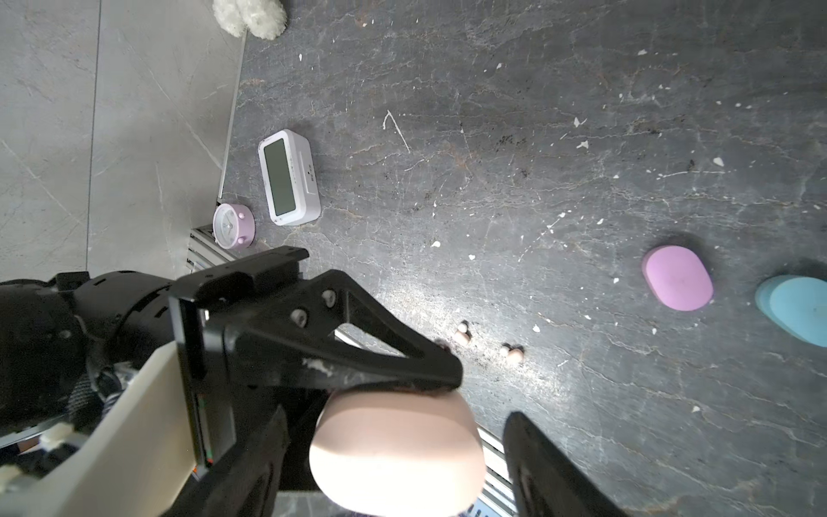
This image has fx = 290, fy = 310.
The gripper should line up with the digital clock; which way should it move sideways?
Left.
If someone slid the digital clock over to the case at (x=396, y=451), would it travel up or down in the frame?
Down.
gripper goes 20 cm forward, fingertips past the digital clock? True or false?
False.
